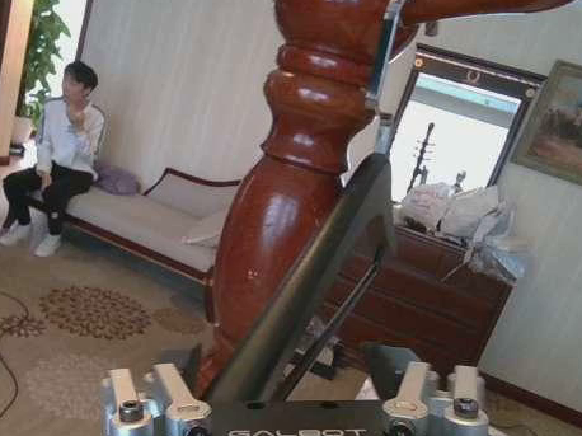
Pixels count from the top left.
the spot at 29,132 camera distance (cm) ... 483
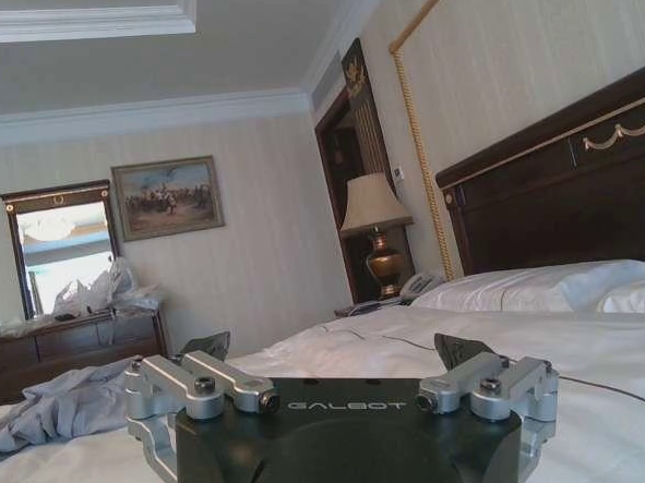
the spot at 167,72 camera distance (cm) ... 312
